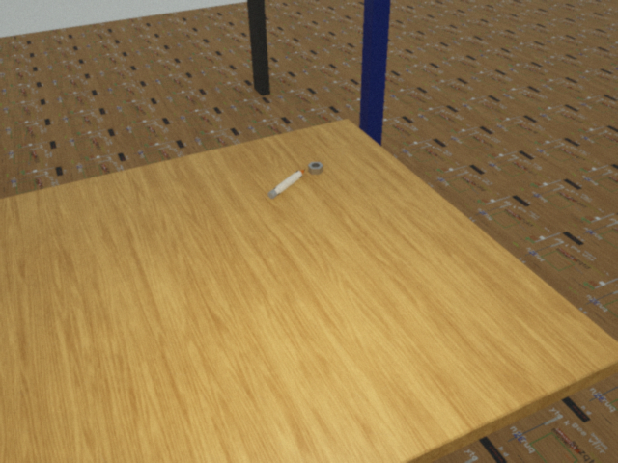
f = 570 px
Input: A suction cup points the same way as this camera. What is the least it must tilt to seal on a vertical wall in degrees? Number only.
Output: 37
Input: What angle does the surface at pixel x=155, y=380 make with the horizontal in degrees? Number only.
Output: 0
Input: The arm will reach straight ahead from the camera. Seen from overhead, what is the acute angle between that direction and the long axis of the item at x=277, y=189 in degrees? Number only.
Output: 35
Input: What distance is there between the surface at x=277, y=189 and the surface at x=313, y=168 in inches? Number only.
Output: 4
